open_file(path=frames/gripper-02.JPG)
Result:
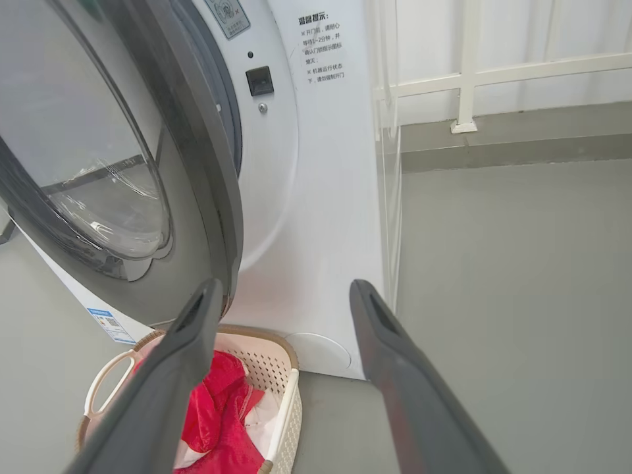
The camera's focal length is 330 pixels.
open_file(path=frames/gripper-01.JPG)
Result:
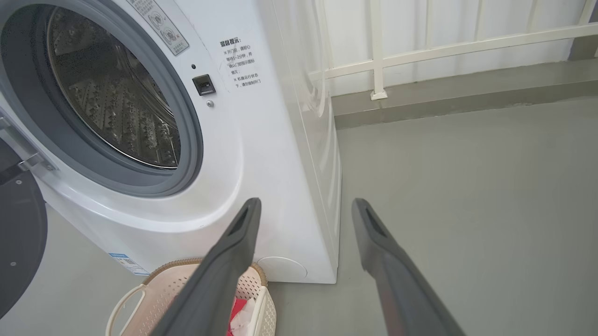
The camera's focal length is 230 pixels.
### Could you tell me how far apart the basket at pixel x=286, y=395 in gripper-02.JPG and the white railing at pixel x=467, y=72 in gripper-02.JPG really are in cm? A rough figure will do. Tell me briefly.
I'd say 120 centimeters.

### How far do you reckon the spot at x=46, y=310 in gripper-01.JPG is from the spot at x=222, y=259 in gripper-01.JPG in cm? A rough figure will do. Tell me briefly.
Around 110 centimeters.

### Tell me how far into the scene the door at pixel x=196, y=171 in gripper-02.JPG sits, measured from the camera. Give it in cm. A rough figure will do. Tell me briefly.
20 centimeters, roughly.

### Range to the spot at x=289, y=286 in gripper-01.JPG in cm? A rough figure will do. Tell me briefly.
Estimated at 58 centimeters.

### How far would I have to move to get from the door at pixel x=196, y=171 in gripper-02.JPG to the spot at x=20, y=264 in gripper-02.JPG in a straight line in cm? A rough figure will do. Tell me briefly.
That's roughly 154 centimeters.

